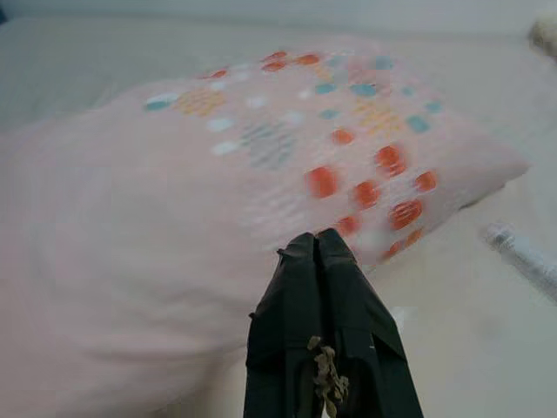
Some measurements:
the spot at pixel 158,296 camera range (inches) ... 10.6
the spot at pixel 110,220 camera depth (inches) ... 11.3
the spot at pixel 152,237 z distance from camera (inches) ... 11.1
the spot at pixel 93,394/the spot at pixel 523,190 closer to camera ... spot at pixel 93,394
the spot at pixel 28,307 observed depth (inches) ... 10.4
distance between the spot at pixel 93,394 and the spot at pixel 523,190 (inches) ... 22.3
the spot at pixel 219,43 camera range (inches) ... 32.7
